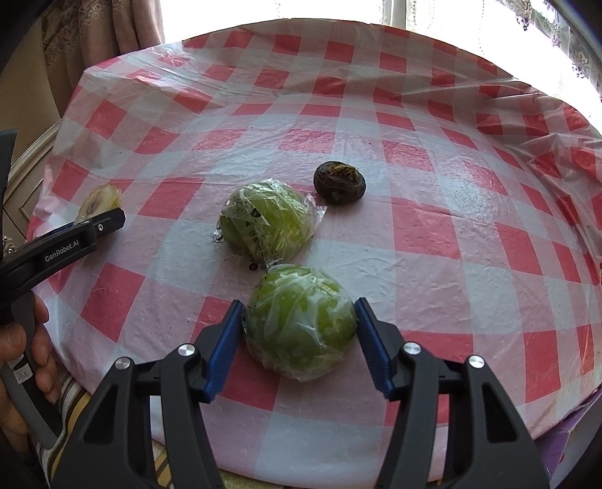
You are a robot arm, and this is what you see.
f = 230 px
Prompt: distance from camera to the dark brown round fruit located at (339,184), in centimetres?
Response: 16.5cm

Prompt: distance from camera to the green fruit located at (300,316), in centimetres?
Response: 9.3cm

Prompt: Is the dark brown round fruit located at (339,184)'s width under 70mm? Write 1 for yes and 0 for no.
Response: 1

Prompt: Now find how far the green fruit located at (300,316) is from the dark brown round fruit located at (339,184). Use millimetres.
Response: 108mm

